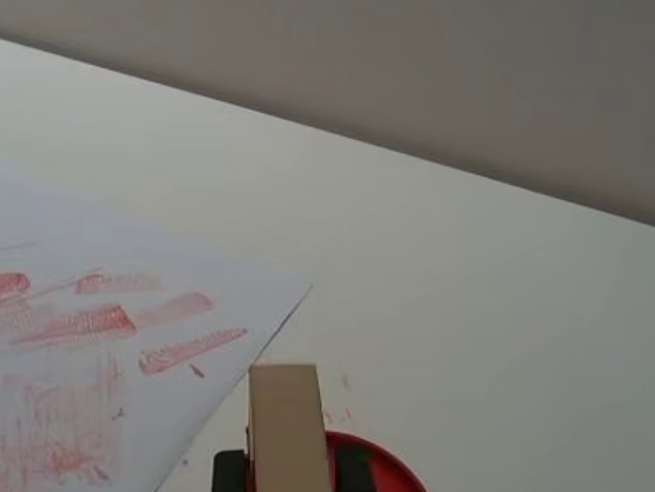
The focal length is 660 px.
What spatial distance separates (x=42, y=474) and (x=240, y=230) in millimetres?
135

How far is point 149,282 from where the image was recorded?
10.04 inches

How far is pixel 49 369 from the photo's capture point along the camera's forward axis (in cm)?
21.5

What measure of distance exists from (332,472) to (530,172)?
242 millimetres

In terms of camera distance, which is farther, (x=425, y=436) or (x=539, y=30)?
(x=539, y=30)

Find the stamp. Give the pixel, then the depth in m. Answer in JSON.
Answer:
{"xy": [285, 417], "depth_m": 0.159}

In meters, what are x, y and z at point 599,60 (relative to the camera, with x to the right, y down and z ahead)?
(0.125, -0.085, 0.320)

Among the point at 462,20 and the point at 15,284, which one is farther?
the point at 462,20

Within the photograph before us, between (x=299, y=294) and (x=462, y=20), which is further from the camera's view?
(x=462, y=20)

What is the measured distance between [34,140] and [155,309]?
0.464 ft

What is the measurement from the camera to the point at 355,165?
33.9 centimetres

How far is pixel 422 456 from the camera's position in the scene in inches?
8.20

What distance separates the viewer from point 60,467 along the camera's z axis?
187 millimetres

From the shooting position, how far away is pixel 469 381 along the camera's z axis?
0.775ft

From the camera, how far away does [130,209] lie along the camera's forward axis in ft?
0.954

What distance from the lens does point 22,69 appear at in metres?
0.390

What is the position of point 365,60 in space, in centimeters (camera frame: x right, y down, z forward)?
(1.9, -9.6, 35.2)

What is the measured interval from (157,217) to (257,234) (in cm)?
4.5
